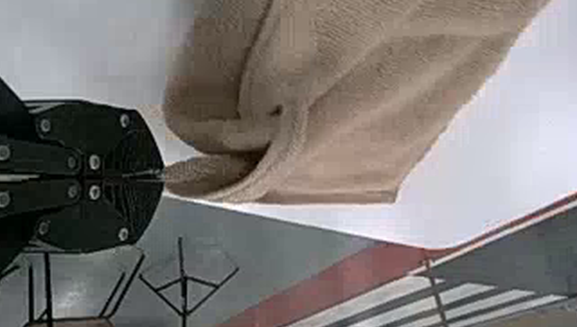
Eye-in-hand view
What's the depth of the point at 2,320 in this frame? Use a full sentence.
From the viewpoint of this photo, the point at 2,320 is 3.177m away.
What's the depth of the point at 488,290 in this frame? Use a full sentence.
From the viewpoint of this photo, the point at 488,290 is 4.325m away.
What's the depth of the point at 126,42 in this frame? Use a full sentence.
From the viewpoint of this photo, the point at 126,42 is 0.218m away.
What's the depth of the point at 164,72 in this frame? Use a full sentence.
From the viewpoint of this photo, the point at 164,72 is 0.238m away.
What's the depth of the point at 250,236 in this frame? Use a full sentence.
From the viewpoint of this photo, the point at 250,236 is 2.383m away.
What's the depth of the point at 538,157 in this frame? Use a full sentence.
From the viewpoint of this photo, the point at 538,157 is 0.367m away.
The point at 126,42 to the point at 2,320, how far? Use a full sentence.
The estimated distance from the point at 2,320 to the point at 126,42 is 3.967m.
